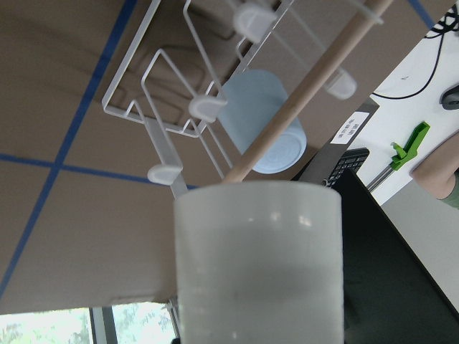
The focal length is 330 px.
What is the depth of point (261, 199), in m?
0.11
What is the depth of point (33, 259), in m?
0.53
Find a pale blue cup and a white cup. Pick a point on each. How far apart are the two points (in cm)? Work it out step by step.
Pale blue cup: pixel (255, 93), depth ≈ 29.5 cm
White cup: pixel (259, 244), depth ≈ 10.7 cm
Gap in the image plane ≈ 9.3 cm
Depth gap = 29.5 - 10.7 = 18.8 cm
Straight-line distance = sqrt(gap in the image plane^2 + depth gap^2) = sqrt(9.3^2 + 18.8^2) = 21.0 cm
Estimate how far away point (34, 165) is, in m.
0.40
